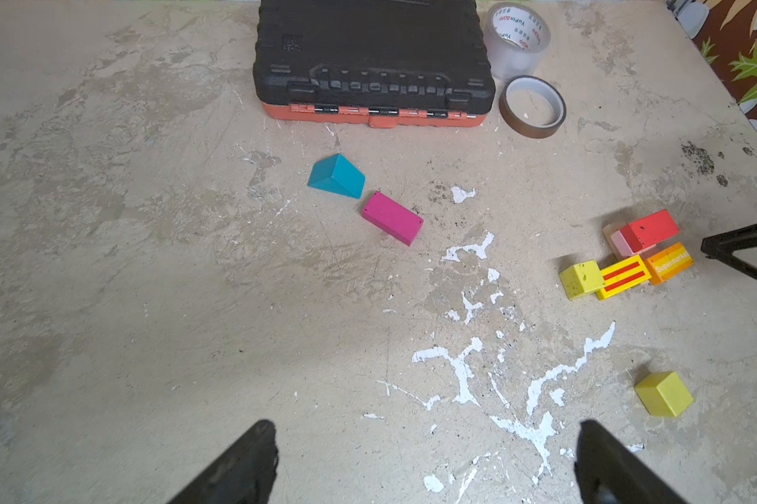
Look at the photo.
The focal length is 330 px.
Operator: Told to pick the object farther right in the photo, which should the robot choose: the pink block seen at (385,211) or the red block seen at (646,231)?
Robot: the red block
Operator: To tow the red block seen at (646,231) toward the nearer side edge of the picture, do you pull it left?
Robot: no
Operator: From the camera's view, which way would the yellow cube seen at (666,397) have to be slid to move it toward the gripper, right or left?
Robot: left
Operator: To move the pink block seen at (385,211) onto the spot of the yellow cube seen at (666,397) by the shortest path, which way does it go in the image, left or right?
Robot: right
